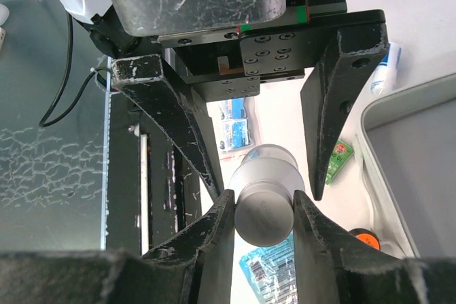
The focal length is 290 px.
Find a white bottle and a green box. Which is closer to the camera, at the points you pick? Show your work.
White bottle: pixel (255, 192), depth ≈ 13.7 cm
Green box: pixel (343, 151), depth ≈ 42.5 cm
Depths: 13.7 < 42.5
Answer: white bottle
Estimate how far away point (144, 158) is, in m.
0.488
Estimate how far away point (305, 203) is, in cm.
12.3
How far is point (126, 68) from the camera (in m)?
0.116
